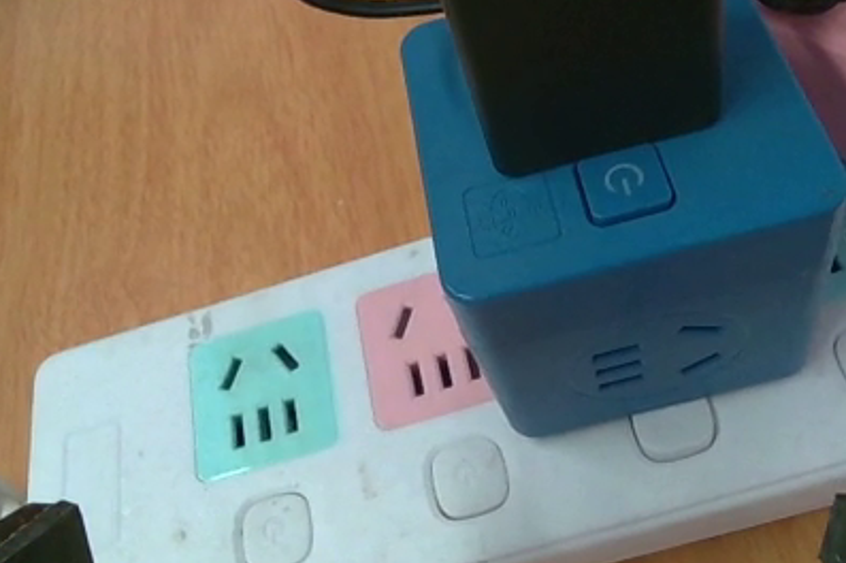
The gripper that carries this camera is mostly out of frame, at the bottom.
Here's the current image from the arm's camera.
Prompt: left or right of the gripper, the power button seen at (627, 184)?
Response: Right

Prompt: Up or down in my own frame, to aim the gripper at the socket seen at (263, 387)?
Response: Down

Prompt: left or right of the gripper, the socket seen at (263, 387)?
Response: Left

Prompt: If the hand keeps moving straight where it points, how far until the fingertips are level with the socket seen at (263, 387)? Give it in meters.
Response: About 0.086 meters

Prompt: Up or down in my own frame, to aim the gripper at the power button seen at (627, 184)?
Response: Up

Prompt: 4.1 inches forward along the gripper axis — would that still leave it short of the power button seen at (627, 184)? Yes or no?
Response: No

